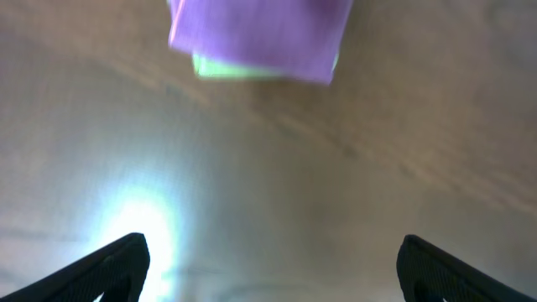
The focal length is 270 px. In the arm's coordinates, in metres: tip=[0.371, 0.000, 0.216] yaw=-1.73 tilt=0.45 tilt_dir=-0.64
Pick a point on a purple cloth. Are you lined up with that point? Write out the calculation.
Purple cloth: pixel (278, 34)
Where the gripper would land: (226, 168)
Error right in the picture ≈ 0.045 m
Error up in the picture ≈ 0.135 m
Picture right, in the arm's axes = (cos(yaw), sin(yaw)) = (cos(-1.73), sin(-1.73)) = (-0.159, -0.987)
Picture up, in the arm's axes = (-sin(yaw), cos(yaw)) = (0.987, -0.159)
Move = error right × picture right + error up × picture up = 0.045 × (-0.159, -0.987) + 0.135 × (0.987, -0.159) = (0.126, -0.066) m
Target = tip + move = (0.371, 0.000) + (0.126, -0.066) = (0.497, -0.066) m
Distance to move = √(0.126² + (-0.066)²) = 0.142 m
Lined up (within 0.02 m)? 0.142 ≥ 0.02, so no
